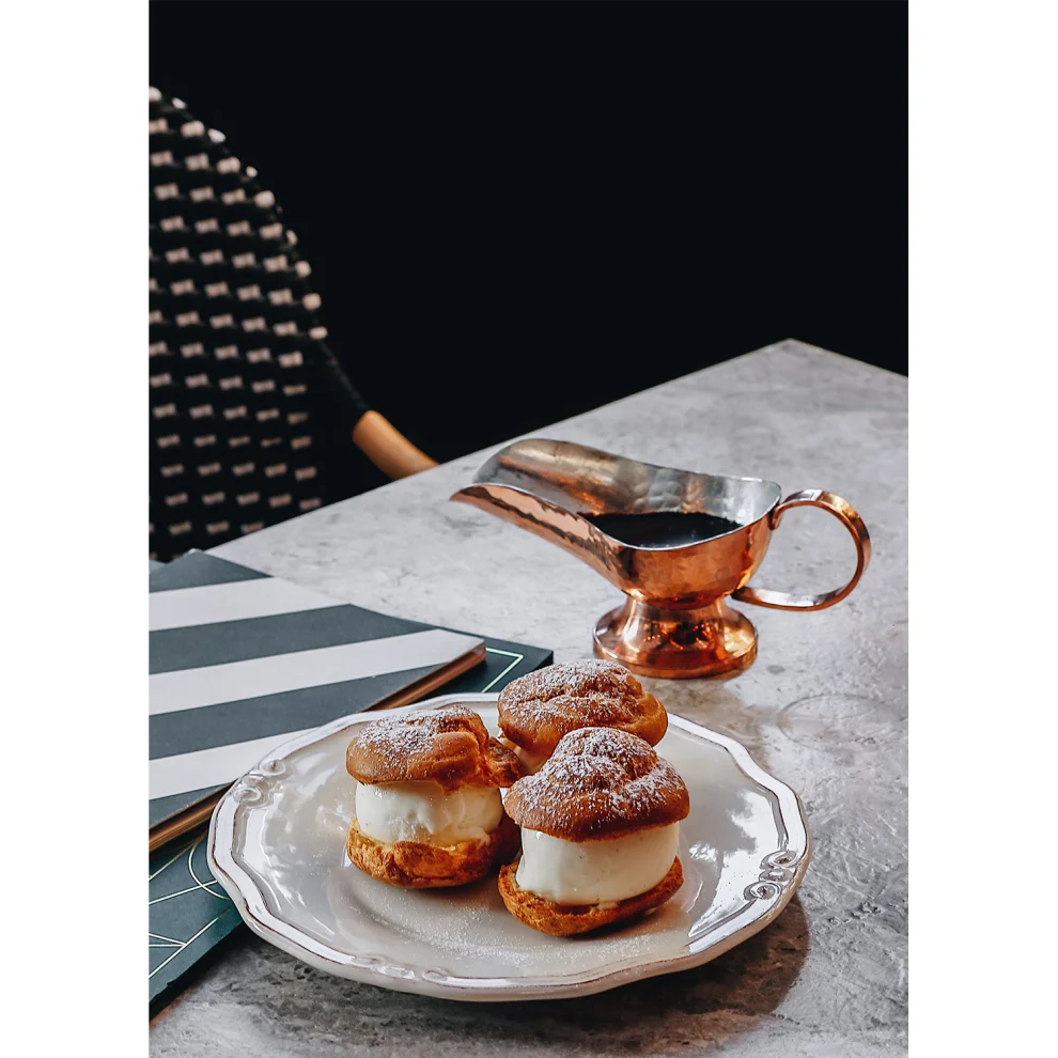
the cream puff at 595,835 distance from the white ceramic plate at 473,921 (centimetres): 7
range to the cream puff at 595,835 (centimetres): 75
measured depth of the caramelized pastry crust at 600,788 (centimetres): 76
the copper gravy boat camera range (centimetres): 100
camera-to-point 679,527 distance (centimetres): 104
